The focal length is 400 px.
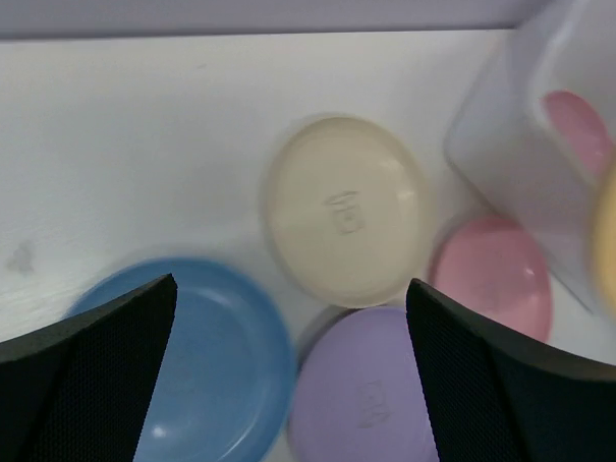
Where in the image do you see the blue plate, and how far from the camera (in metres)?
[215,364], 0.346 metres

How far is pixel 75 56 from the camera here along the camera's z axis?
1.107ft

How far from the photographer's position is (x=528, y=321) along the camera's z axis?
0.517 m

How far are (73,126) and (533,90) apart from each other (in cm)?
40.5

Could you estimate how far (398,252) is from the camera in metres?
0.451

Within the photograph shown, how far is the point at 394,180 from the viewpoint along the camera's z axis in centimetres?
46.2

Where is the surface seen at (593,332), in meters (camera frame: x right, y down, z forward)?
(0.421, 0.150, 0.583)

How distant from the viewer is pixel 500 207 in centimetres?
50.0

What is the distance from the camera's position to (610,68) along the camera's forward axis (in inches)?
22.20

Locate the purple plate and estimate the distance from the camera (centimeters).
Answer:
(364, 396), 40.7 centimeters

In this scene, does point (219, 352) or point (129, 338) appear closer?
point (129, 338)

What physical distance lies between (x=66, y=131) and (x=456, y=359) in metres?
0.347

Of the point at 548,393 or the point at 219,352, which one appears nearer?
the point at 548,393

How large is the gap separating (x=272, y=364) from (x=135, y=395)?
0.260 metres

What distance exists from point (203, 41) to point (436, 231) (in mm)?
330

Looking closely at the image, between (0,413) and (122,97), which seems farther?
(122,97)

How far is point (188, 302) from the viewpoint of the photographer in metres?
0.343

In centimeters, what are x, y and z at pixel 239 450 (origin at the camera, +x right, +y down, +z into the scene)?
(-5.9, 18.9, 33.8)

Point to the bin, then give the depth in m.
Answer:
[519,131], 0.386 m

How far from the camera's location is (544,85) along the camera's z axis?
373 mm
